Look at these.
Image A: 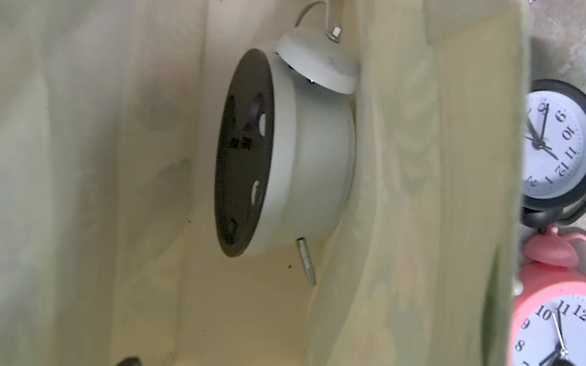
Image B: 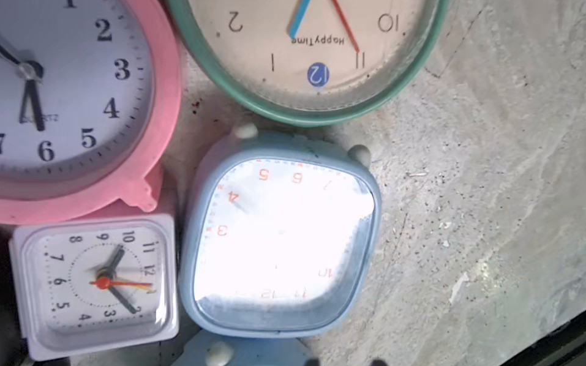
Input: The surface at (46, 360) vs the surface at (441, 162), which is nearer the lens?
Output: The surface at (46, 360).
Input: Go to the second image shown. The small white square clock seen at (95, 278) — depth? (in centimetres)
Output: ~20.2 centimeters.
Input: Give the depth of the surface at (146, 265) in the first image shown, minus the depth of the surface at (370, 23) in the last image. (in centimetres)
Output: 9.7 centimeters.
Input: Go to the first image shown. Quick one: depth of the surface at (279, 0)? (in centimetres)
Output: ~29.4 centimeters.
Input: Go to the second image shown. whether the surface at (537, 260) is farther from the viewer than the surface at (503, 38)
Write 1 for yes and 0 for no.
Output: 1
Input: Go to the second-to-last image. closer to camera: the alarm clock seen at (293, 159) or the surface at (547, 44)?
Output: The alarm clock seen at (293, 159).
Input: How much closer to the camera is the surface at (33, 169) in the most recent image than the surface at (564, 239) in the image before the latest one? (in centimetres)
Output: 12.7 centimeters.
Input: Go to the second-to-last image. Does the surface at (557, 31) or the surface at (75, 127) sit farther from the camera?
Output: The surface at (557, 31).
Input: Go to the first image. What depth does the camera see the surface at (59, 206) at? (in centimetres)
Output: ~19.6 centimeters.
